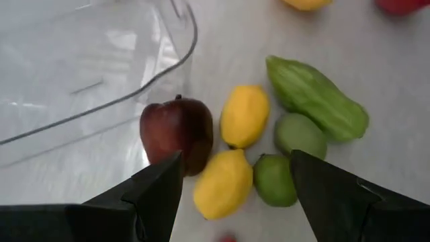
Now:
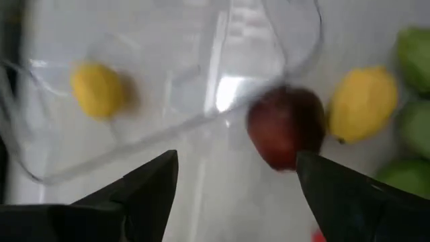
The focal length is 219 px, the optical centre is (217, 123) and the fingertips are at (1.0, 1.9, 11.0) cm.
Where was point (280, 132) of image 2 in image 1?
[169, 134]
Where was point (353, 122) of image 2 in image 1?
[237, 127]
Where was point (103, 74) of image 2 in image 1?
out of view
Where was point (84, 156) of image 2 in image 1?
out of view
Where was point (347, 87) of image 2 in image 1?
[232, 99]
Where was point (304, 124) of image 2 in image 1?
[193, 126]
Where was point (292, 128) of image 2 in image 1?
[182, 130]
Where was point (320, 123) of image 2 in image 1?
[207, 129]
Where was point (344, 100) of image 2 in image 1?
[230, 110]
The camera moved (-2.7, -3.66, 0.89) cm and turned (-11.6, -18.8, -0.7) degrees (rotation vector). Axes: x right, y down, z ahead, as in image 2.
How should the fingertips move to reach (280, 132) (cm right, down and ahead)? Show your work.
In image 1: (169, 134)
Lens distortion: small
Without the rotation = (169, 134) rotated by (11.6, 18.8, 0.7) degrees = (242, 89)
Disparity in y = 89 - 132 = -43 px
Pixels from centre = 89 - 123 = -34 px
Depth = (focal length * move down - pixels from centre * move ahead) / disparity = (219 * (-3.66) - (-34) * 0.89) / (-43) = (-801.54 - (-30.26)) / (-43) = -771.28 / (-43) = 17.9 cm
Right of the camera = (x - centre x) * depth / focal length = (280 - 217) * 17.9 / 219 = 5.1 cm
Down from the camera = (y - centre y) * depth / focal length = (132 - 123) * 17.9 / 219 = 0.7 cm
From the fingertips = (right, down, depth) - fingertips = (5.1, 0.7, 17.9) - (1.0, 1.9, 11.0) = (4.1, -1.2, 6.9) cm
Would closing now pinch that exact spot? no
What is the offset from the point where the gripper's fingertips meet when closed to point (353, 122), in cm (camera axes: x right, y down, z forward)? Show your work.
In image 1: (237, 127)
Lens distortion: small
Without the rotation = (237, 127) rotated by (11.6, 18.8, 0.7) degrees = (316, 81)
Disparity in y = 81 - 122 = -41 px
Pixels from centre = 81 - 123 = -42 px
Depth = (focal length * move down - pixels from centre * move ahead) / disparity = (219 * (-3.66) - (-42) * 0.89) / (-41) = (-801.54 - (-37.38)) / (-41) = -764.16 / (-41) = 18.6 cm
Right of the camera: about 11.7 cm
Down from the camera: about 0.0 cm
From the fingertips = (right, down, depth) - fingertips = (11.7, 0.0, 18.6) - (1.0, 1.9, 11.0) = (10.7, -1.9, 7.6) cm
Would closing now pinch that exact spot? no
